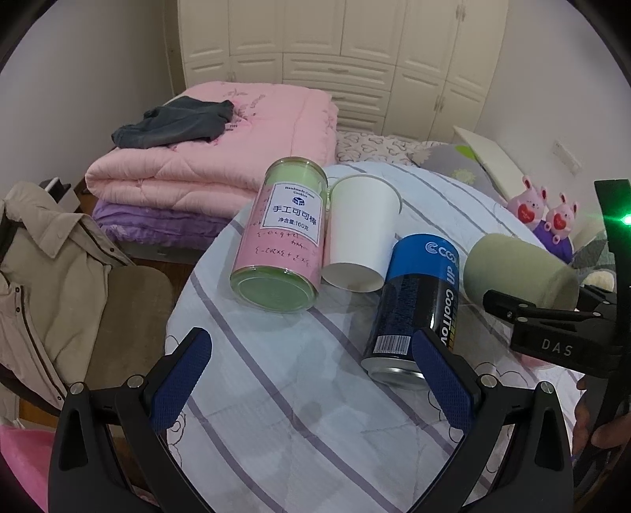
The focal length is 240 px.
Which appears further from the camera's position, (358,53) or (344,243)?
(358,53)

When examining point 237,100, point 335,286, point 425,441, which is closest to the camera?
point 425,441

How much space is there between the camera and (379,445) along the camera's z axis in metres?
0.136

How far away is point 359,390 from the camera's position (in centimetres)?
16.3

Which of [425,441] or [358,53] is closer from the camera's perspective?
[425,441]

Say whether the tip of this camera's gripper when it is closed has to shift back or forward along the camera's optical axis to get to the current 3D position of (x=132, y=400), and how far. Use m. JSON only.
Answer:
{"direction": "back", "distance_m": 0.079}

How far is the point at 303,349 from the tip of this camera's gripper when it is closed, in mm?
63

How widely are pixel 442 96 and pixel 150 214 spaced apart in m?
1.986

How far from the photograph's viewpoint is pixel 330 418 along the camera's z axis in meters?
0.149

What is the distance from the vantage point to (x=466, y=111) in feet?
4.435

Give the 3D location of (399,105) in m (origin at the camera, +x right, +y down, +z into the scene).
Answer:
(0.671, -1.152, 1.468)

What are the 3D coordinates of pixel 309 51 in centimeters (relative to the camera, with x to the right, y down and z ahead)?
(-0.2, -142.2, 121.2)

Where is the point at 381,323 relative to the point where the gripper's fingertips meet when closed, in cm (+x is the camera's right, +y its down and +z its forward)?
(4.8, 0.8, 2.5)

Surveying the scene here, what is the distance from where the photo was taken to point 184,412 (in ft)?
0.462

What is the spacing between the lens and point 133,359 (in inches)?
15.73

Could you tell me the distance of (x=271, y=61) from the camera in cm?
128.3

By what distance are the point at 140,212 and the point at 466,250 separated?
958mm

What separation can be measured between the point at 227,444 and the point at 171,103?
3.973ft

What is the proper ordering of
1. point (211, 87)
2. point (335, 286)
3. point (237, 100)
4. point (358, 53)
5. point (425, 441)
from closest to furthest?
1. point (425, 441)
2. point (335, 286)
3. point (237, 100)
4. point (211, 87)
5. point (358, 53)

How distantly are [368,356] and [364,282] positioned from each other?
0.063 meters

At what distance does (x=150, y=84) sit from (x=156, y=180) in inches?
103.27

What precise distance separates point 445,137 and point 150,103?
3214mm

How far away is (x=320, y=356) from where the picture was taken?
7.04 inches

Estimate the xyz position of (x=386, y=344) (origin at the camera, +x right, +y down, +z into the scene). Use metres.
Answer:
(0.048, 0.053, 0.139)

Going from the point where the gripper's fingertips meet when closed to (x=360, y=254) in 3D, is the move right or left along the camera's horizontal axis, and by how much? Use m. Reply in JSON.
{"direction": "right", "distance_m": 0.037}

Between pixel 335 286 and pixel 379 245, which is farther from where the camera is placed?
pixel 335 286

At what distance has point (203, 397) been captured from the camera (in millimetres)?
151
